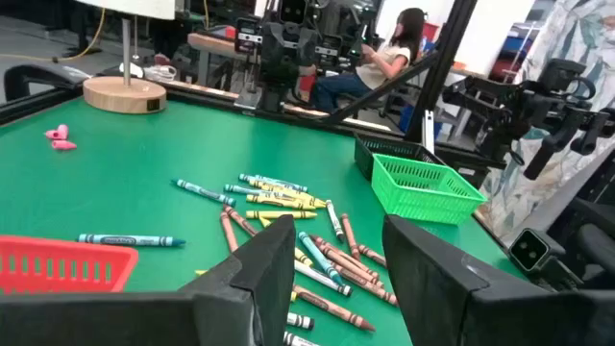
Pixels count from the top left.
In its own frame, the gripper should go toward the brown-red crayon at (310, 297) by 10 mm to the left and 160 mm down.
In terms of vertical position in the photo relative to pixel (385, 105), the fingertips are further down.
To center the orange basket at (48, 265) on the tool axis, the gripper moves 194 mm to the left and 77 mm down.
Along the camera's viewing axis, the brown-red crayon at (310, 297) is 303 mm out.
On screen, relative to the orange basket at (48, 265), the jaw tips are higher.
